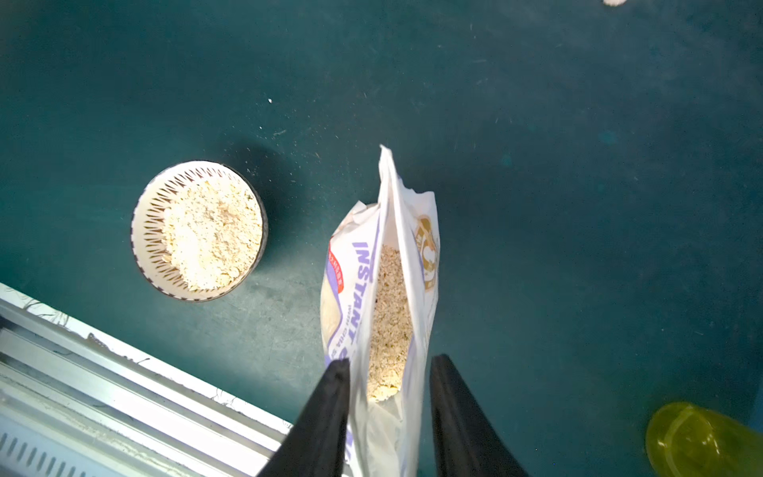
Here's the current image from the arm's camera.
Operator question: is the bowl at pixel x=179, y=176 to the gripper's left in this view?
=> yes
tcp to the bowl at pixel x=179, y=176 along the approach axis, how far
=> about 17.0 centimeters
